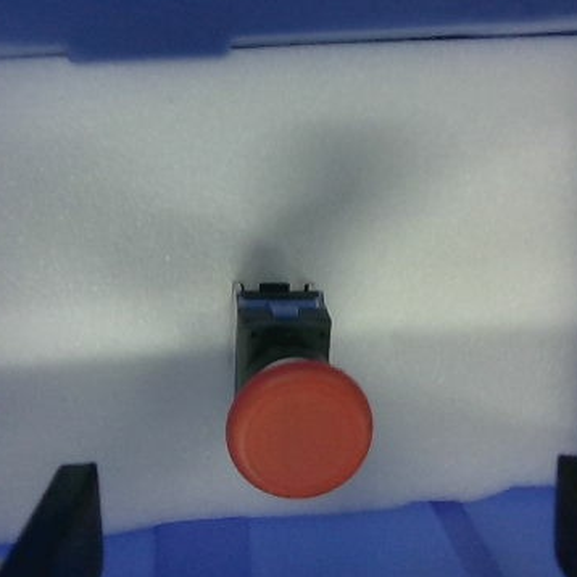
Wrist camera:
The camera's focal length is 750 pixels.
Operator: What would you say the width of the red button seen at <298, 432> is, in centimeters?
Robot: 4 cm
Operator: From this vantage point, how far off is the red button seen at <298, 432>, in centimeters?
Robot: 19 cm
